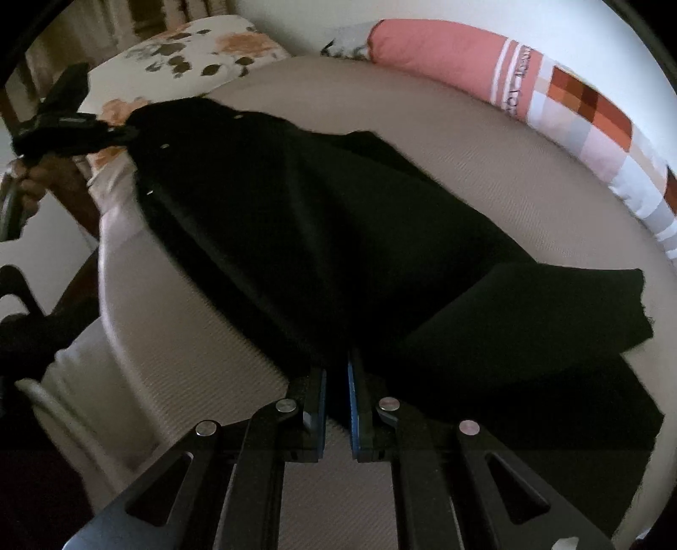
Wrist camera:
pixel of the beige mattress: <487, 139>
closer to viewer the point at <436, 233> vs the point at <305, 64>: The point at <436, 233>
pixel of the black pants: <339, 237>
